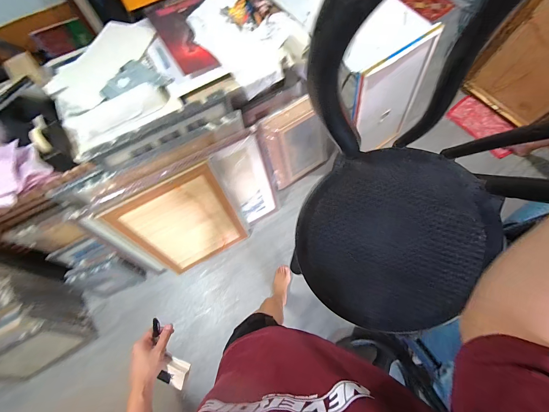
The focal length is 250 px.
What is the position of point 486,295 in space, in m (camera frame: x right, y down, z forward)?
(0.236, 0.100, 0.277)

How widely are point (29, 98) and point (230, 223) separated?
3.066ft

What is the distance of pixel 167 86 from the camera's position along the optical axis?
0.956 m

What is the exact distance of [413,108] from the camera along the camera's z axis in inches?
60.55

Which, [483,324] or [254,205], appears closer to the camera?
[483,324]

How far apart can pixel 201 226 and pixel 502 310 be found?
1.157 m

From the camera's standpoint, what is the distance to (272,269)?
1460 millimetres

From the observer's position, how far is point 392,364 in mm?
1214

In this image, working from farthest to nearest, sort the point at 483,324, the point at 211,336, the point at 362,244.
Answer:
the point at 211,336, the point at 362,244, the point at 483,324

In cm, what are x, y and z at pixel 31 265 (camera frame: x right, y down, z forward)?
(-120.5, 29.4, 122.8)

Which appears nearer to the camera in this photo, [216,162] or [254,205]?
[216,162]

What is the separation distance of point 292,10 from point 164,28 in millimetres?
634

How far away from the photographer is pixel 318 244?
55.3cm

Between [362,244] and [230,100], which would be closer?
[362,244]

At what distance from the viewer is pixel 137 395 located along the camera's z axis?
482mm

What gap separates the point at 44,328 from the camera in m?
1.208

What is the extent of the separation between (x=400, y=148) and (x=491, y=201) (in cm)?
18.8

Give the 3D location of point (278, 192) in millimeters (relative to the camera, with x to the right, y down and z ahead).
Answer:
(25, -87, 1570)

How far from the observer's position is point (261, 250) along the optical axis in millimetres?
1484

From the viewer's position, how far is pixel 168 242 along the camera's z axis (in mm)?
1224

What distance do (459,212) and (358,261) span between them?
214mm

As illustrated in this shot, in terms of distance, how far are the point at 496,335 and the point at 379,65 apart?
1119mm

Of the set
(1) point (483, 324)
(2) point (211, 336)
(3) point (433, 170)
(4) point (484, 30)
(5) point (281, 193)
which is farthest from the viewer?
(5) point (281, 193)
